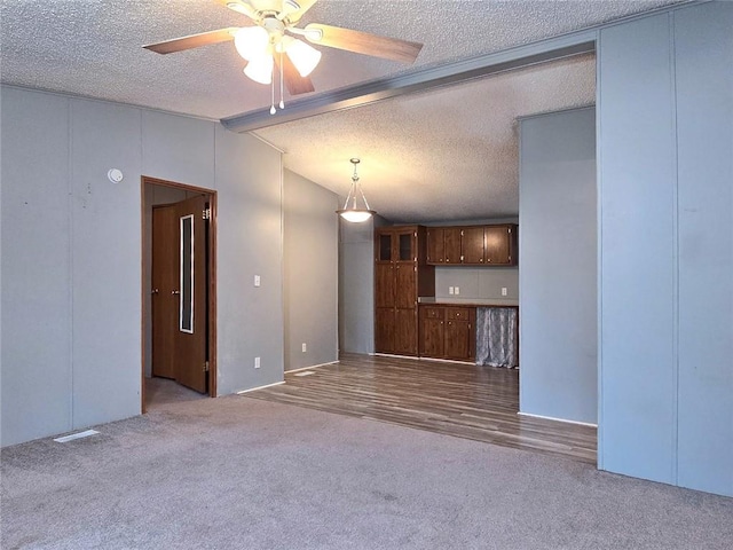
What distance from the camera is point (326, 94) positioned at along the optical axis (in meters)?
4.23

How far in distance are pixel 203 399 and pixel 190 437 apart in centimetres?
124

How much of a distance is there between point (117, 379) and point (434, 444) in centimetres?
283

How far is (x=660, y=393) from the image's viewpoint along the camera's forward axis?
2887 millimetres

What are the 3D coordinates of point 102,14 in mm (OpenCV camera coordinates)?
(-1517, -1497, 2688)

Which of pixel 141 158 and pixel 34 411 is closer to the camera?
pixel 34 411

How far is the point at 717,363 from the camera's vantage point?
2730mm

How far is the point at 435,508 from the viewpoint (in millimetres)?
2541

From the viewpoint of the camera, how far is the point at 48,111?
3.75m

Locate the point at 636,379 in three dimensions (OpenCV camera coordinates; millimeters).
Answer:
(1709, 664, 2963)

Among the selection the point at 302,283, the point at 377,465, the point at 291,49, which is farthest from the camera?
the point at 302,283

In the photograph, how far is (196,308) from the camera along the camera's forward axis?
5.18 metres

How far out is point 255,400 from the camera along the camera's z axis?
4840 millimetres

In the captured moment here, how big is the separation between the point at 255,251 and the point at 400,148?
6.72 ft

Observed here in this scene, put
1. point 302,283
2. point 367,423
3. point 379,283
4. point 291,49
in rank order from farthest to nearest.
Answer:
point 379,283
point 302,283
point 367,423
point 291,49

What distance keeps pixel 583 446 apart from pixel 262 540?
252 centimetres

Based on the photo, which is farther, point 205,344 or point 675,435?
point 205,344

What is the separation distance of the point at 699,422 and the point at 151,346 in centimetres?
576

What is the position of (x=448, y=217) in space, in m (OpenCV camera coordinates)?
(1.36, -0.96, 7.77)

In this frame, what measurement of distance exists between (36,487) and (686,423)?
154 inches

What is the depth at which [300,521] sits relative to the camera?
2.40 metres

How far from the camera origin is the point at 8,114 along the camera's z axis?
353cm

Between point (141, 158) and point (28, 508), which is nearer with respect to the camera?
point (28, 508)
